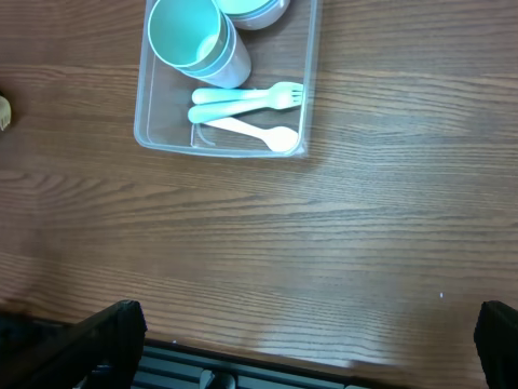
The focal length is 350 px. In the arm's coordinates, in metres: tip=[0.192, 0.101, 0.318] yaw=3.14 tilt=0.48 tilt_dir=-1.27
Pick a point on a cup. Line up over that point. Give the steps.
Cup: pixel (195, 43)
Spot straight below the gripper: (349, 231)
Error right in the image ~ -0.166 m
Error up in the image ~ 0.209 m
Image right, in the arm's axes = (cos(yaw), sin(yaw)) = (cos(3.14), sin(3.14)) = (-1.000, 0.002)
Image up, in the arm's axes = (-sin(yaw), cos(yaw)) = (-0.002, -1.000)
Move = error right * image right + error up * image up = -0.166 * (-1.000, 0.002) + 0.209 * (-0.002, -1.000) = (0.166, -0.209) m
Target = tip + move = (0.192, 0.101) + (0.166, -0.209) = (0.358, -0.108) m
Distance to move = sqrt(0.166**2 + (-0.209)**2) = 0.267 m
Lined up already (within 0.02 m)? 0.267 >= 0.02, so no
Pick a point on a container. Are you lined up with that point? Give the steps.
Container: pixel (282, 47)
Spot straight below the gripper: (349, 231)
Error right in the image ~ -0.085 m
Error up in the image ~ 0.232 m
Image right, in the arm's axes = (cos(yaw), sin(yaw)) = (cos(3.14), sin(3.14)) = (-1.000, 0.002)
Image up, in the arm's axes = (-sin(yaw), cos(yaw)) = (-0.002, -1.000)
Move = error right * image right + error up * image up = -0.085 * (-1.000, 0.002) + 0.232 * (-0.002, -1.000) = (0.085, -0.232) m
Target = tip + move = (0.192, 0.101) + (0.085, -0.232) = (0.277, -0.131) m
Distance to move = sqrt(0.085**2 + (-0.232)**2) = 0.247 m
Lined up (within 0.02 m)? 0.247 >= 0.02, so no
